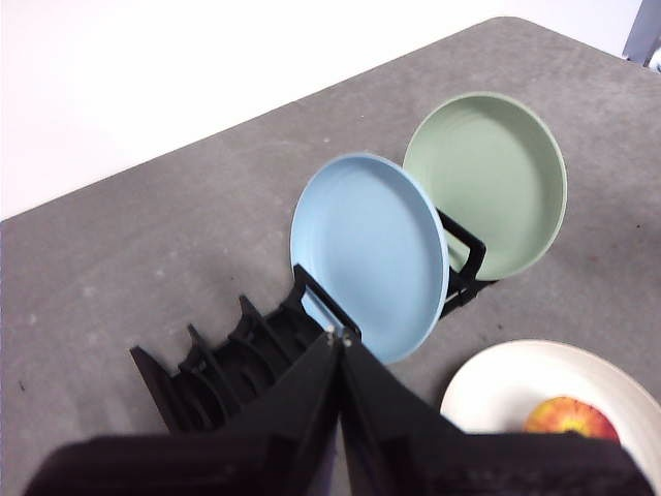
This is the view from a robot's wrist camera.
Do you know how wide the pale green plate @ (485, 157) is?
About 5.8 inches across.

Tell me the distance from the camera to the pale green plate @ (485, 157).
20.2 inches, roughly.

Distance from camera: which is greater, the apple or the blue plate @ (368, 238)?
The blue plate is further.

